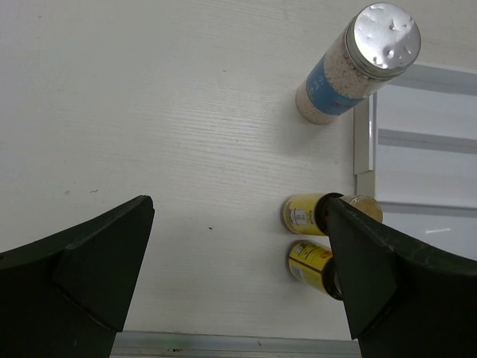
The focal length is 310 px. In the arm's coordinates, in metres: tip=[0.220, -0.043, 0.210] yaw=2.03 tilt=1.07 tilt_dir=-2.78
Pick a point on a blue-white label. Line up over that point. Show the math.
Blue-white label: at (323, 96)
Going straight down, the gripper lands at: (212, 215)
Error right in the image ≈ 0.103 m
Error up in the image ≈ 0.116 m
Image right, in the arm's axes = (cos(yaw), sin(yaw)) = (cos(2.03), sin(2.03)) = (-0.443, 0.896)
Image up, in the arm's axes = (-sin(yaw), cos(yaw)) = (-0.896, -0.443)
Move = error right × image right + error up × image up = 0.103 × (-0.443, 0.896) + 0.116 × (-0.896, -0.443) = (-0.150, 0.041) m
New position = tip + move = (0.220, -0.043) + (-0.150, 0.041) = (0.070, -0.002) m
Length of the move = √((-0.150)² + 0.041²) = 0.156 m
Lined up already (within 0.02 m)? 0.156 ≥ 0.02, so no
